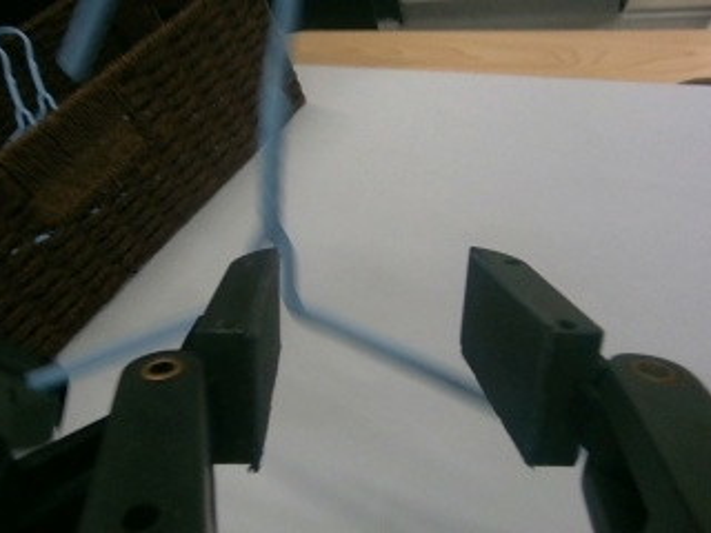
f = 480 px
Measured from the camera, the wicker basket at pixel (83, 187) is 11.7 inches away.
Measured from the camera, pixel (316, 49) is 20.6 inches away.
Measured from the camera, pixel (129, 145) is 12.3 inches away.
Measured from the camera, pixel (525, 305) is 3.2 inches away.
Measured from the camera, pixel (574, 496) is 7.3 inches away.
